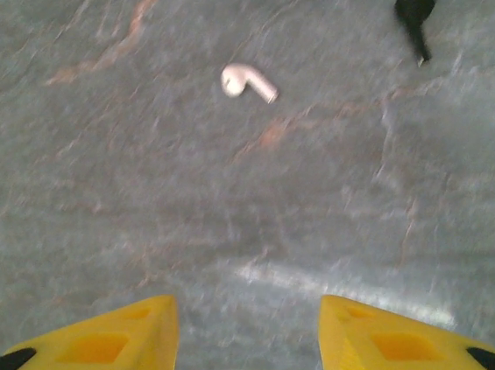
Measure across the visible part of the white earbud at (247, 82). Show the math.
Physical span: about 3.0 cm
Opposite edges: (221, 78), (274, 86)
Apparent span = sqrt((274 - 221)^2 + (86 - 78)^2) = 54 px
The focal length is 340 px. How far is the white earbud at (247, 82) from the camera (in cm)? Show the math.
Depth = focal length * physical span / apparent span = 340 * 3.0 / 54 = 18.9 cm
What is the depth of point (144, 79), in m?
0.223
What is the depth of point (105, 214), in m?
0.268
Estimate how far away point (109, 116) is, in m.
0.242
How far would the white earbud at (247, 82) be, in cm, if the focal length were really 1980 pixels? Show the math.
Depth = focal length * physical span / apparent span = 1980 * 3.0 / 54 = 110.0 cm
